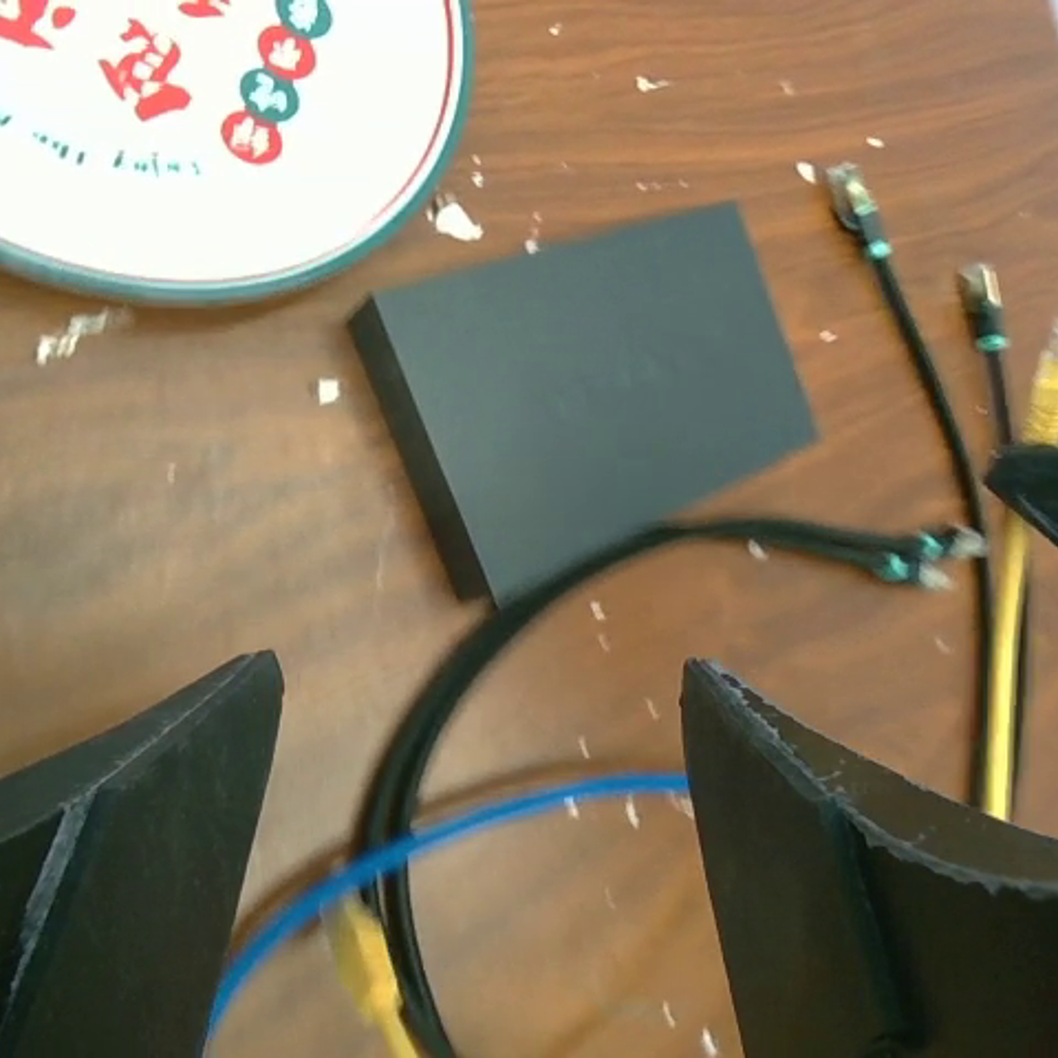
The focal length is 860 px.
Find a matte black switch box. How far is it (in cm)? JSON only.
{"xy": [571, 391], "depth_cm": 28.2}
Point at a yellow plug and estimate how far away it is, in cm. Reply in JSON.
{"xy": [351, 926], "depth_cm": 24.9}
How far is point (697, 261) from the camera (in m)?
0.315
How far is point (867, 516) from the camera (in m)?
0.383
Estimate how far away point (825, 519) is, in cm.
37.0
